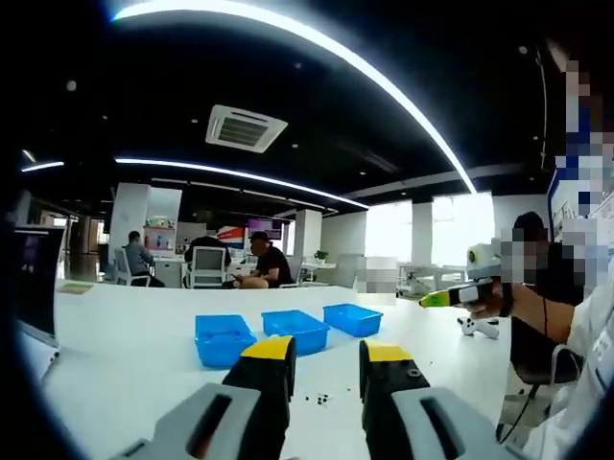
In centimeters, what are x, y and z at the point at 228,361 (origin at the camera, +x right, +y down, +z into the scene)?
(-17.6, 21.5, 31.2)

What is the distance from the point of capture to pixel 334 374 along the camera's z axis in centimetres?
32.9

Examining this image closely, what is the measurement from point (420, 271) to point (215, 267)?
4186 mm

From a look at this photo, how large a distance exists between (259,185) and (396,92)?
153.13 inches

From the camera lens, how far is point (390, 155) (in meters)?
3.12

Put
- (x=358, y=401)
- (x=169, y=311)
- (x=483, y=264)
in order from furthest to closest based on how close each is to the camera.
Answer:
(x=169, y=311)
(x=483, y=264)
(x=358, y=401)

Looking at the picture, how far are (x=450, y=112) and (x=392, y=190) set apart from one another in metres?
2.73

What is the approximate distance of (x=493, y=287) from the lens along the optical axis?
251mm

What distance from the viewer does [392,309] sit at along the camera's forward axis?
845 millimetres

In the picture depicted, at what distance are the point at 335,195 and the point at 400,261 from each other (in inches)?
90.75

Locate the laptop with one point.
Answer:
[34,278]

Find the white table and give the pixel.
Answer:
(144,345)

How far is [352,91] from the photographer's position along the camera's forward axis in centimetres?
171.2

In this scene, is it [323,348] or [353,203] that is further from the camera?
[353,203]

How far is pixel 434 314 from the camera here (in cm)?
71.9

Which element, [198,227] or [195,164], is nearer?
[195,164]

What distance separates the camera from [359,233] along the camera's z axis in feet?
17.68

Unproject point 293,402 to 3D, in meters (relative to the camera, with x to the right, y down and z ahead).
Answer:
(-0.043, 0.231, 0.236)

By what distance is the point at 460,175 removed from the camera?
9.574 feet
